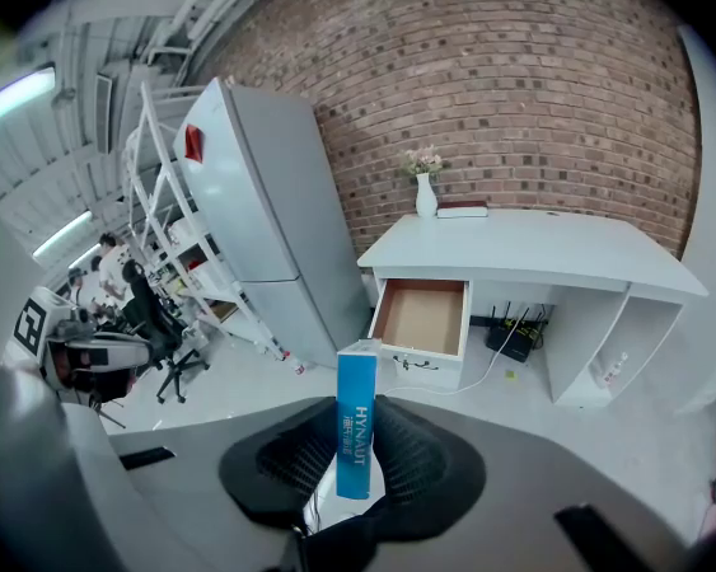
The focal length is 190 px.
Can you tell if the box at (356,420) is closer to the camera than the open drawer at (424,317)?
Yes.
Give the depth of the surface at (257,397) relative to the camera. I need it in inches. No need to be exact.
45
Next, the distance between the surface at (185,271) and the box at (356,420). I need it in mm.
2219
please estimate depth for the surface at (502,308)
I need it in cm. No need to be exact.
105
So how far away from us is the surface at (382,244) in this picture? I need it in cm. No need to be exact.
75
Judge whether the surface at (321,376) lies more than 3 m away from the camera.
No.
